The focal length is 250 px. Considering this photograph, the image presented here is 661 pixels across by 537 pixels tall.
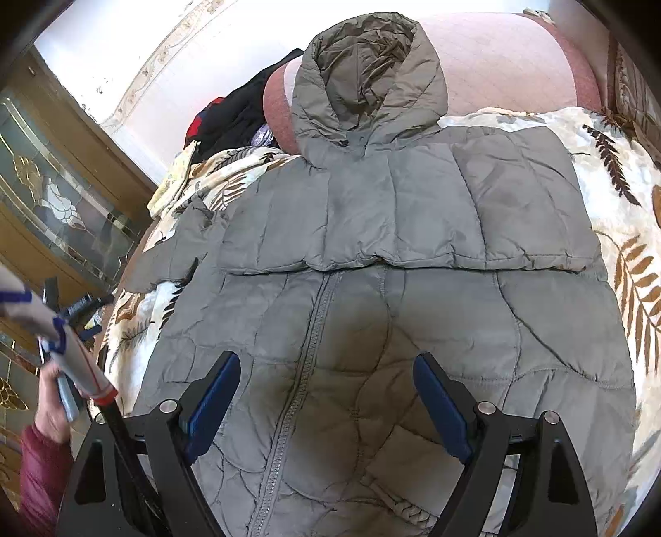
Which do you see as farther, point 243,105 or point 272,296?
point 243,105

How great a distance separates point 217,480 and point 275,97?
2.271 ft

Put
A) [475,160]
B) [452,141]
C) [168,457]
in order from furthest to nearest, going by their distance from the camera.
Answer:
[452,141] > [475,160] > [168,457]

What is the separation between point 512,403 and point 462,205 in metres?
0.157

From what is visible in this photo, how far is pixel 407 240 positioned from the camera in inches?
7.56

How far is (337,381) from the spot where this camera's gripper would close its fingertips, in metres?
0.061

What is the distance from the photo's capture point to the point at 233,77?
2.008 ft

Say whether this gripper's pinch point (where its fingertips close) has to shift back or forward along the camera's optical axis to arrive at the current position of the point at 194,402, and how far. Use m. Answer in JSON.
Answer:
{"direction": "back", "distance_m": 0.057}

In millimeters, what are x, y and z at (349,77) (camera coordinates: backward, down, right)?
(-335, -366, 40)

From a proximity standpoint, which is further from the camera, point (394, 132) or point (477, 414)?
point (394, 132)

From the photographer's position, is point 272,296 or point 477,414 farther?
point 272,296

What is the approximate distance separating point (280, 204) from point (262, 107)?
48.6cm

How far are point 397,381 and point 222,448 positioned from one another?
166 millimetres

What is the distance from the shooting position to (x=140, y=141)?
881 mm

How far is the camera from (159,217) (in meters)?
0.735

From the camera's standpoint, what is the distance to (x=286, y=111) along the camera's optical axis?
0.472 metres

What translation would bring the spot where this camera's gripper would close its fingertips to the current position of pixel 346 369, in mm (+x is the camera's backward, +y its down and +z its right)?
(-53, 26, 13)

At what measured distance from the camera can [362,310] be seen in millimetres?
203

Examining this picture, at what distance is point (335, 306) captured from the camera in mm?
217

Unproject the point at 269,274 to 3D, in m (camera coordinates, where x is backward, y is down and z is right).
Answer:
(-0.273, -0.012, -0.063)

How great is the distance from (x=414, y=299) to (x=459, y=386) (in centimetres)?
11.1

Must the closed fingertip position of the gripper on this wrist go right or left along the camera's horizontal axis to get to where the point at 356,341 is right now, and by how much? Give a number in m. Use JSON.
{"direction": "right", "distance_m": 0.022}

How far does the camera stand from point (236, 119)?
60.2cm

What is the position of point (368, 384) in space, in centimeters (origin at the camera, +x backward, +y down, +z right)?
(-16.7, 6.9, 2.9)

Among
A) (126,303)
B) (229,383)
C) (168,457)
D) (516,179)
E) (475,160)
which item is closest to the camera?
(168,457)

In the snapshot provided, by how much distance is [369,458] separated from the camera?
0.136 metres

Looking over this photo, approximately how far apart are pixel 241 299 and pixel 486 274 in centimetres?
24.1
